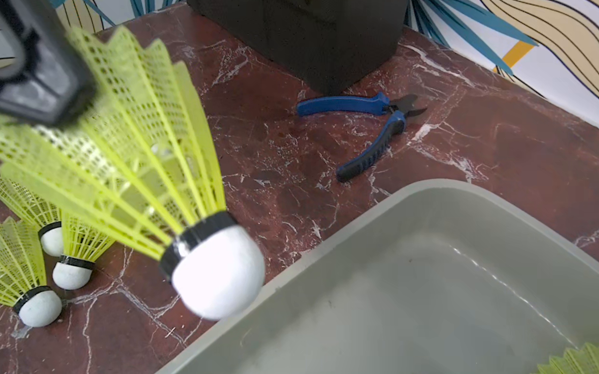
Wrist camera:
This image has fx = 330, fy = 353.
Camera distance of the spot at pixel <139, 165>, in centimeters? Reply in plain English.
Along the camera's viewing axis, the spot at pixel <139, 165> is 9.4 centimeters out.
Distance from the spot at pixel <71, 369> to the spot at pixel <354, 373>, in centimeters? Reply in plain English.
The estimated distance from the spot at pixel <71, 369> to the spot at pixel <354, 373> is 21.2 centimeters.
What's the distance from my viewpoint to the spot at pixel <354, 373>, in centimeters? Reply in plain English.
The depth of the spot at pixel <354, 373> is 23.0 centimeters.
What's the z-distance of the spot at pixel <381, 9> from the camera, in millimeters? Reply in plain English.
The camera sees the spot at pixel <381, 9> at a depth of 375 millimeters.
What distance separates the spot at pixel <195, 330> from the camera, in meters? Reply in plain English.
The spot at pixel <195, 330> has a depth from the camera of 0.257 meters.
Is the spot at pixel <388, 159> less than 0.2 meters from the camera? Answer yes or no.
No
